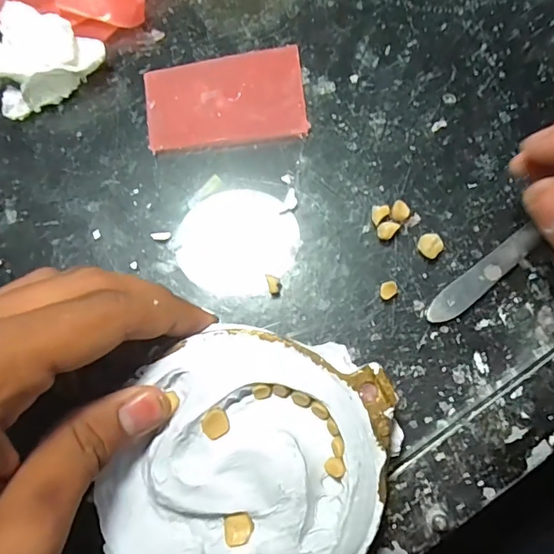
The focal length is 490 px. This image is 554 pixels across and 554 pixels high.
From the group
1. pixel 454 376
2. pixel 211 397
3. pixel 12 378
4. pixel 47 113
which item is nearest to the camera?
pixel 12 378

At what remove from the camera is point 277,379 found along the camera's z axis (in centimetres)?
18.2

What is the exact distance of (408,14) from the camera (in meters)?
0.25

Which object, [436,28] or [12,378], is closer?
[12,378]

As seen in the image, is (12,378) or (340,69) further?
(340,69)

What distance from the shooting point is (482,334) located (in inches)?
8.55

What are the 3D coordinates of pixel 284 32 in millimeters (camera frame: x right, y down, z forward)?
(4, -122, 243)

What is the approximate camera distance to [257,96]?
0.24 m

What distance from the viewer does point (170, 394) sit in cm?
18.5

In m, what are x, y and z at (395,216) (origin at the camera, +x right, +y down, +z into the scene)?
(0.054, -0.028, 0.223)

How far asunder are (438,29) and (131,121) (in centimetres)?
15.9

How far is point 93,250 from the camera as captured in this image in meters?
0.23

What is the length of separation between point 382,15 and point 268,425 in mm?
206

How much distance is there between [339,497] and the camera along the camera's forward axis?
0.18 metres

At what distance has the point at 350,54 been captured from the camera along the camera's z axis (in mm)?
240

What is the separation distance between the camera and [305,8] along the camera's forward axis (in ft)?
0.81

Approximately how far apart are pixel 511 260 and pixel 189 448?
0.16 meters

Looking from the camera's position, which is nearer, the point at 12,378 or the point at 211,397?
the point at 12,378

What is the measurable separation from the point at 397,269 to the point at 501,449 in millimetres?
89

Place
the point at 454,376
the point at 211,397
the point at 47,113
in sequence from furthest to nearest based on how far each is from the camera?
the point at 47,113, the point at 454,376, the point at 211,397

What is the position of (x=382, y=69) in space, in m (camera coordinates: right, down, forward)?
(0.052, -0.102, 0.240)

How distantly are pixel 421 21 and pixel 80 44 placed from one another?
6.53 inches

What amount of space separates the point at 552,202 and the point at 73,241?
20.0 cm
